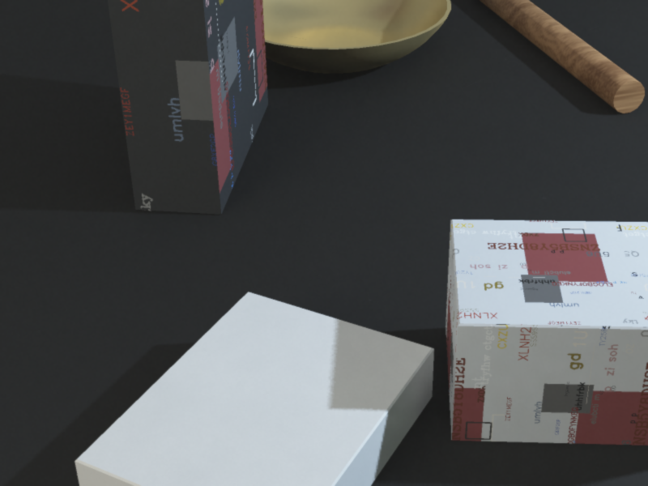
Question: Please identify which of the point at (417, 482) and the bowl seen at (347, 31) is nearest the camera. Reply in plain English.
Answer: For the point at (417, 482) versus the bowl seen at (347, 31), closer to the camera is the point at (417, 482).

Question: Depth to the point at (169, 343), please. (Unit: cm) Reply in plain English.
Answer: The point at (169, 343) has a depth from the camera of 56.6 cm.

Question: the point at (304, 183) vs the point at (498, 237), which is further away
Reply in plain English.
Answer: Of the two, the point at (304, 183) and the point at (498, 237), the farther is the point at (304, 183).

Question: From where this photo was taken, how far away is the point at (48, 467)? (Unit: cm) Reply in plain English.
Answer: The distance from the camera to the point at (48, 467) is 49.1 cm.

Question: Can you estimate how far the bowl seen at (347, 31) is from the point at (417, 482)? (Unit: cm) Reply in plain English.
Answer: The point at (417, 482) and the bowl seen at (347, 31) are 51.5 cm apart.

